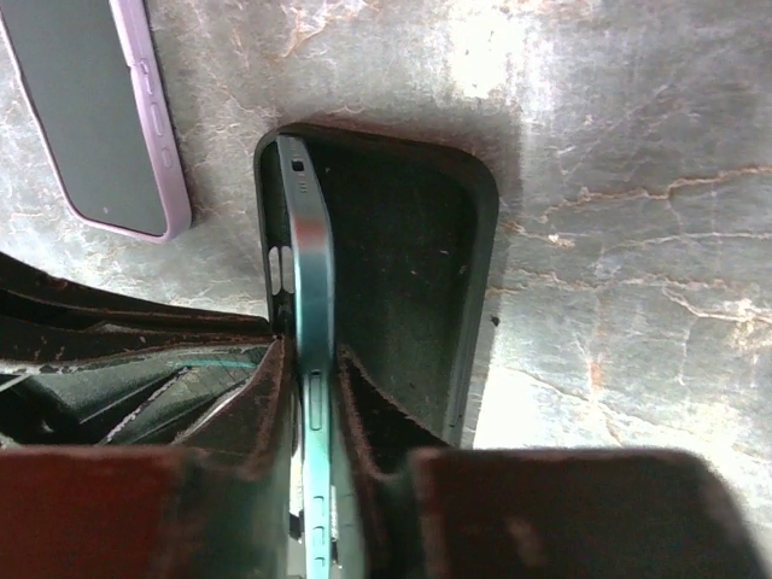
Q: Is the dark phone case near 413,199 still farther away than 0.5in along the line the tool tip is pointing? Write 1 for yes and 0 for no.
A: 1
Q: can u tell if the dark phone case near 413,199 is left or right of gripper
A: Right.
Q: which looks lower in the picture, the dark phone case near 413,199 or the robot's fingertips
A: The robot's fingertips.
